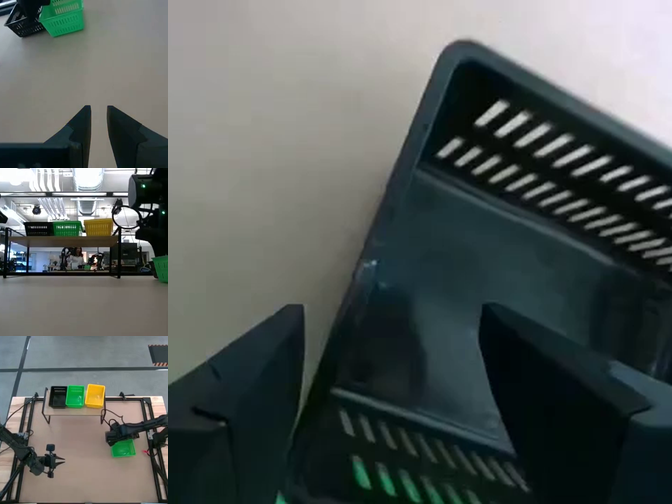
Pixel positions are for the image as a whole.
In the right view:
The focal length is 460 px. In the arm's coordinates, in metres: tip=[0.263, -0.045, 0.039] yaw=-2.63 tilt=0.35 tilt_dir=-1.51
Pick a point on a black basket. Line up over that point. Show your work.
Black basket: pixel (589, 296)
Spot straight below the gripper: (370, 302)
Gap right in the image ~ 0.087 m
Gap up in the image ~ 0.000 m
Image right, in the arm's axes = (cos(yaw), sin(yaw)) = (cos(-2.63), sin(-2.63)) = (-0.872, -0.490)
Image up, in the arm's axes = (-sin(yaw), cos(yaw)) = (0.490, -0.872)
Move = gap right * image right + gap up * image up = 0.087 * (-0.872, -0.490) + 0.000 * (0.490, -0.872) = (-0.076, -0.043) m
New position = tip + move = (0.263, -0.045) + (-0.076, -0.043) = (0.187, -0.088) m
Length of the move = sqrt((-0.076)**2 + (-0.043)**2) = 0.087 m
Lined up before the move (within 0.02 m)? 0.087 >= 0.02, so no
